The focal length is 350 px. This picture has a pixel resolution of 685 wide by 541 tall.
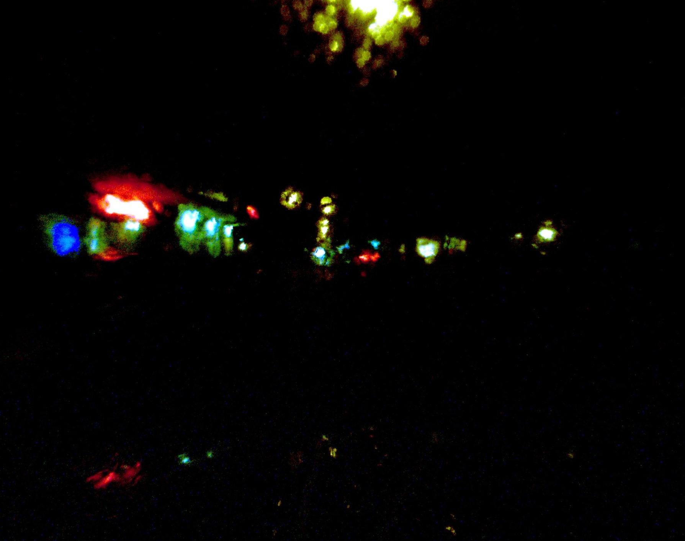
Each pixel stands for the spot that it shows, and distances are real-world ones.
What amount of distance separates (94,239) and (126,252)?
2.61m

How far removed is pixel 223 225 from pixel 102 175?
49.8 ft

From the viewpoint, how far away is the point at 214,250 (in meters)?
22.5

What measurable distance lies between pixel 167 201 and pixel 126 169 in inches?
117

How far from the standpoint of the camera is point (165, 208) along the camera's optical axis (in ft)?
49.4

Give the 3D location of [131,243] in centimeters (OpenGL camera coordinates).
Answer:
(-852, 109, -1337)

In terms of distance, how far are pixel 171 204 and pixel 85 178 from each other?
5223 millimetres

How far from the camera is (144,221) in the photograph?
1330 cm

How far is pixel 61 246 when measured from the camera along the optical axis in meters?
9.37

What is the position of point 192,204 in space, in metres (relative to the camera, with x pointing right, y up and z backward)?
(-6.56, 2.86, -14.54)

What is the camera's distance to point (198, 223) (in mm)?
19334

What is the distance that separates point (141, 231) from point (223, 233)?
10.4 m

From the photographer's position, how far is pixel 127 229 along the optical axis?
13952 millimetres

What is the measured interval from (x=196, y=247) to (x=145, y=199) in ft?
22.3

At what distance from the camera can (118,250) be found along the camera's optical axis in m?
12.7

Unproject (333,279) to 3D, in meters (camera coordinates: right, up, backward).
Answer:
(-0.67, -0.47, -20.46)

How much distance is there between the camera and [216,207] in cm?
1638

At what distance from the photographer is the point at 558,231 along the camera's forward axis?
13.9 meters
